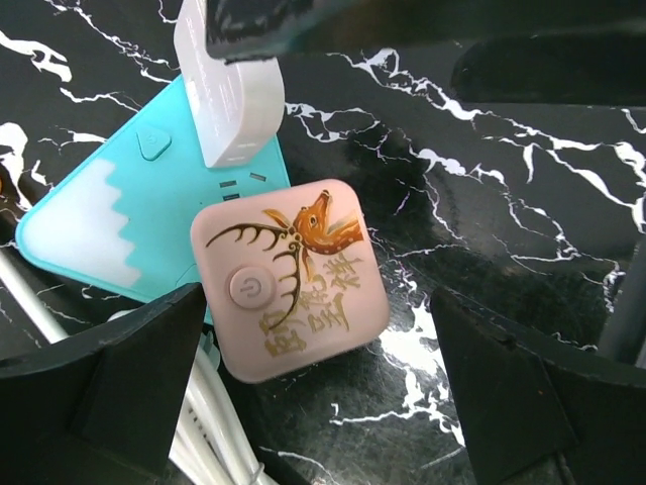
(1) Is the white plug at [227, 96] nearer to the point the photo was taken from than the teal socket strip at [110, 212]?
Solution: Yes.
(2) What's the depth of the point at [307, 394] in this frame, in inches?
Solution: Estimated at 8.3 inches.
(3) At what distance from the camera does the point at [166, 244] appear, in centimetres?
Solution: That's 16.8 centimetres.
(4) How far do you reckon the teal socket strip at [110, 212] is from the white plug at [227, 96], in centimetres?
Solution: Estimated: 7.3 centimetres.
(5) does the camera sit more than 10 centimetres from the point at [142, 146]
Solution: Yes.
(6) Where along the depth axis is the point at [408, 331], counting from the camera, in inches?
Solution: Approximately 8.5 inches.
